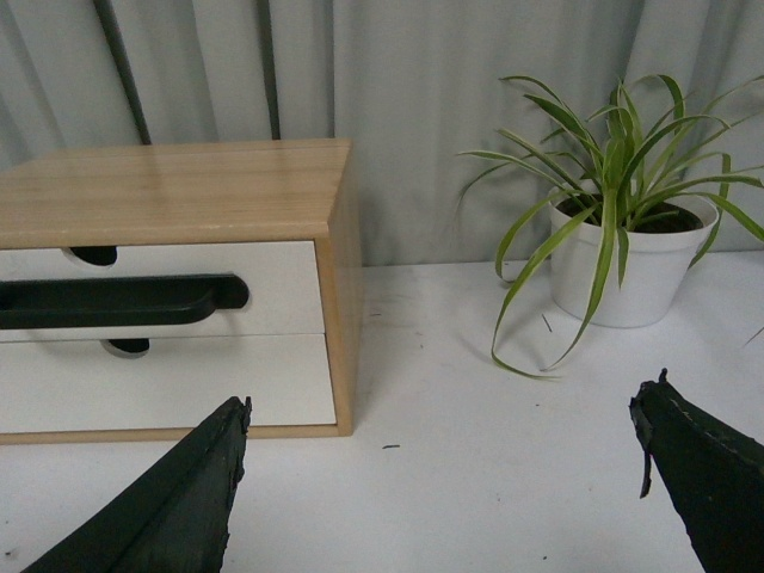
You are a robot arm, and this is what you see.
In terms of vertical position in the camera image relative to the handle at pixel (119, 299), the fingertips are further down.
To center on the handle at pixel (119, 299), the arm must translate left.
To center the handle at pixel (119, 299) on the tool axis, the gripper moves 19.5 cm left and 10.2 cm down.
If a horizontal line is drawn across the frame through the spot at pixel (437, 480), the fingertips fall above it.
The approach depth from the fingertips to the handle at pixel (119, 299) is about 21.1 cm.
